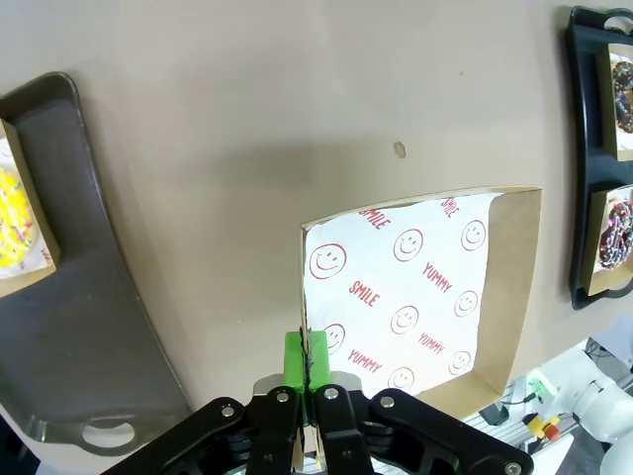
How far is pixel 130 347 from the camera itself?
0.320 m

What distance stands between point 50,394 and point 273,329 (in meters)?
0.304

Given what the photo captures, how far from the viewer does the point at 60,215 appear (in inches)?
10.45

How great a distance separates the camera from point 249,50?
10.08 inches

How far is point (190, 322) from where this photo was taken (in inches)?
12.86

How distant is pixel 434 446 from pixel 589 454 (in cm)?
415.2

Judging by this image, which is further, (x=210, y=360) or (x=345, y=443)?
(x=210, y=360)

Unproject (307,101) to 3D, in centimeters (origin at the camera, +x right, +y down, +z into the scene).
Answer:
(-0.7, -11.5, 27.8)

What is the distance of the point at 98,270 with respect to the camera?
0.288 metres

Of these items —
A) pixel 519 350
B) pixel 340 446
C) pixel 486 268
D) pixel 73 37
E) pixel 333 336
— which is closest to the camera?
pixel 340 446

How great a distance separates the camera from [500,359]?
198 millimetres

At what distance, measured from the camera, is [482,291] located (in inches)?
7.84

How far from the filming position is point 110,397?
33.9 centimetres

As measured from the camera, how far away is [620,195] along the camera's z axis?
0.327 metres

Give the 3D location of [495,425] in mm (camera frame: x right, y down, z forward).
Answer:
(397, 404, 653)

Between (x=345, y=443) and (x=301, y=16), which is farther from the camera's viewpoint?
(x=301, y=16)

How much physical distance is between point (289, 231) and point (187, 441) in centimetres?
24.1

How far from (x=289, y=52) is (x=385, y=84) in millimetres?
85

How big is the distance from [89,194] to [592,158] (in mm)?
547

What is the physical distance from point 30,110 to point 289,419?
32.4cm

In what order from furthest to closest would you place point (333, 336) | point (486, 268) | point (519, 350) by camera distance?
point (519, 350)
point (486, 268)
point (333, 336)

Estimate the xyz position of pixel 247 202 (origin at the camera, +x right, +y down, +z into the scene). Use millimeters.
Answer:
(-57, -34, 298)

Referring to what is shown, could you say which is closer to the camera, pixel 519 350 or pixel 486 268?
pixel 486 268
